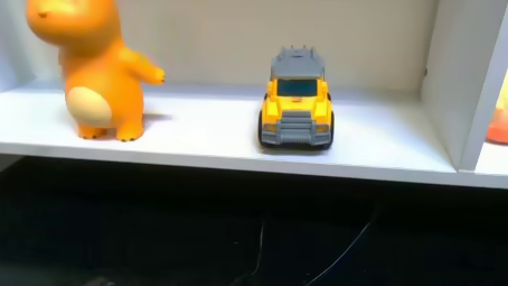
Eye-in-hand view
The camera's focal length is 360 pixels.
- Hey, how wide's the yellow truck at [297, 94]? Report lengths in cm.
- 5.3 cm.
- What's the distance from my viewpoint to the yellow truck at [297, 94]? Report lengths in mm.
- 287 mm.
